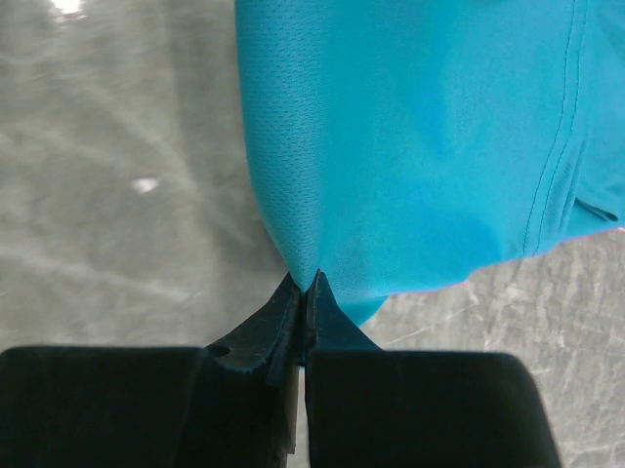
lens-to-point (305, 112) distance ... 15.1 cm
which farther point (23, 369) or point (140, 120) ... point (140, 120)
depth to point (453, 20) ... 17.7 cm
